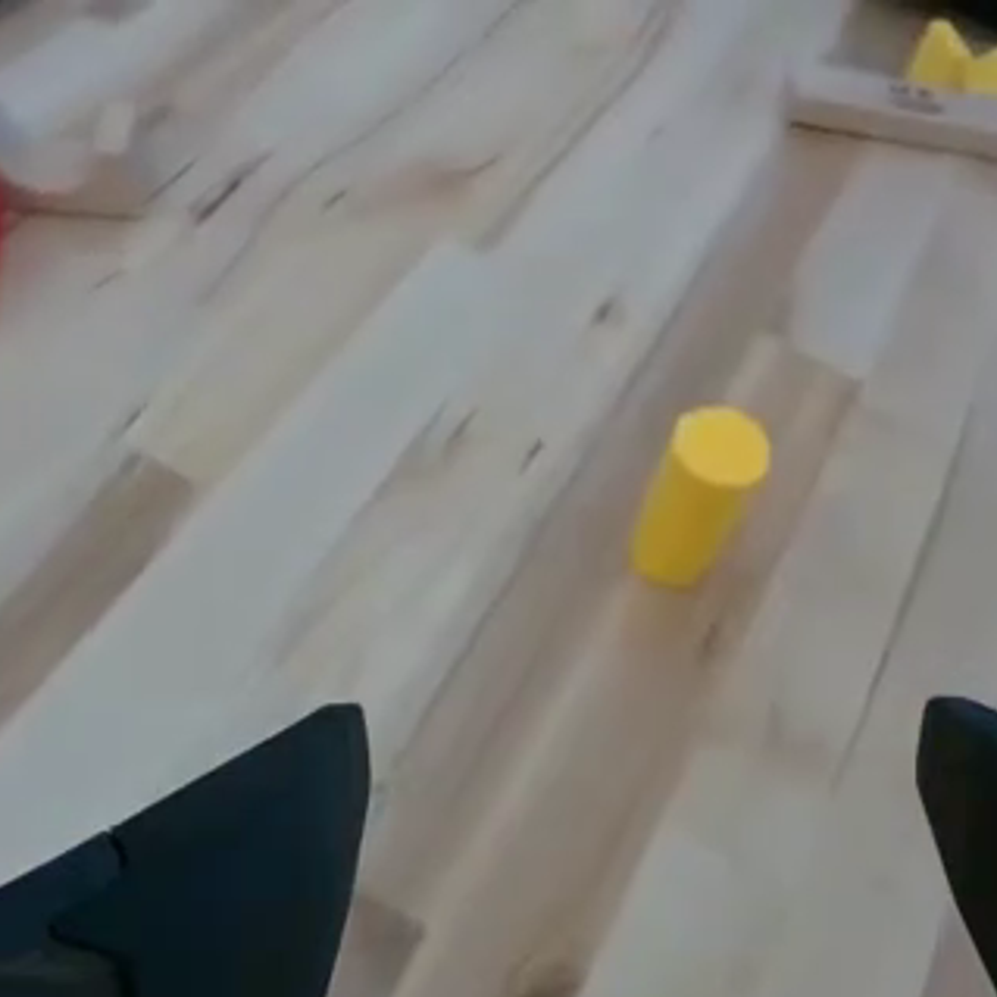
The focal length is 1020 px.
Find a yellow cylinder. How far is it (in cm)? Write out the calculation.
Location: (711, 473)
Endpoints: (653, 477), (739, 514)
Apparent size = sqrt((739 - 653)^2 + (514 - 477)^2) = 94 px
True size ≈ 2.8 cm
Distance = focal length * true size / apparent size = 1020 * 2.8 / 94 = 30.4 cm
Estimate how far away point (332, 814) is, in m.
0.093
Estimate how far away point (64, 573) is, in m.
0.308
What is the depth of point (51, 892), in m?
0.066
